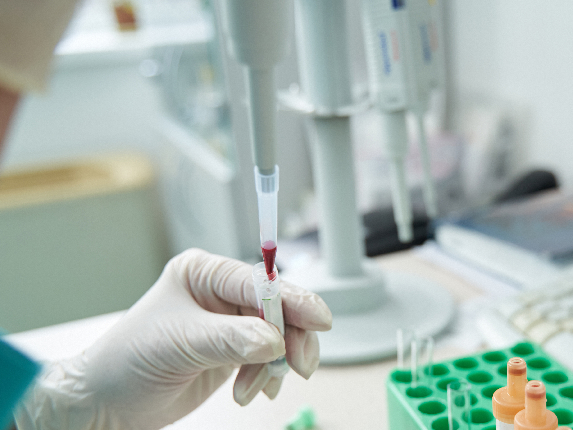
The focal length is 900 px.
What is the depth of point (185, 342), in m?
0.42
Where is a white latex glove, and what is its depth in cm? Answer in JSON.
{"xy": [167, 359], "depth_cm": 42.5}
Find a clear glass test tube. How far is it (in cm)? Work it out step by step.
Position in the image: (270, 309)
Edges: (261, 261), (281, 375)
Size in pixels = sqrt((281 - 261)^2 + (375 - 261)^2) = 116 px
Real size ≈ 5.2 cm
Depth = focal length * real size / size in pixels = 900 * 5.2 / 116 = 40.3 cm
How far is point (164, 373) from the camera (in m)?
0.43
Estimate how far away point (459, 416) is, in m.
0.44
